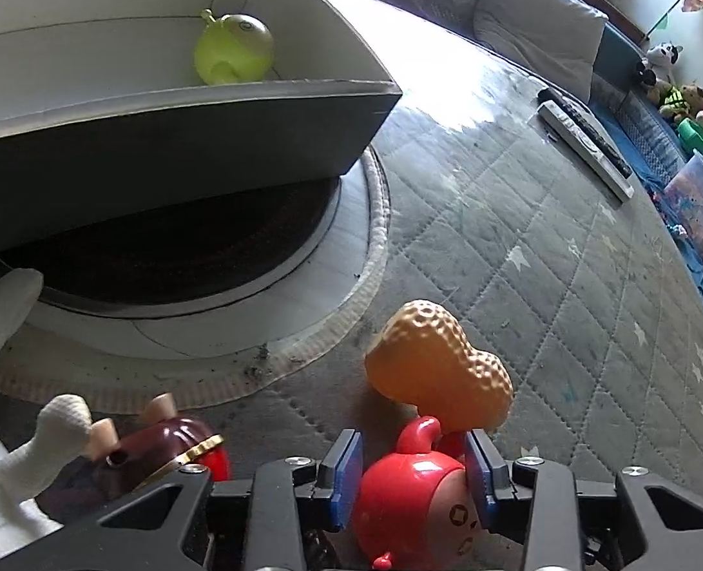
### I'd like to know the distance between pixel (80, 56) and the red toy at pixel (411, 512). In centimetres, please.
It comes to 30.6 centimeters.

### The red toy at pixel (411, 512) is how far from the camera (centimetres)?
11.3 centimeters.

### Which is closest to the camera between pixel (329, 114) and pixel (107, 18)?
Should be pixel (329, 114).

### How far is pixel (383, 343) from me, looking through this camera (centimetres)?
That's 18.3 centimeters.

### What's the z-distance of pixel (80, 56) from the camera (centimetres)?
I'd say 23.7 centimeters.

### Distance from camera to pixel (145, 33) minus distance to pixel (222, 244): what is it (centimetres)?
Pixel (145, 33) is farther by 5.1 centimeters.

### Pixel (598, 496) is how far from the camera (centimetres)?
That's 8.0 centimeters.

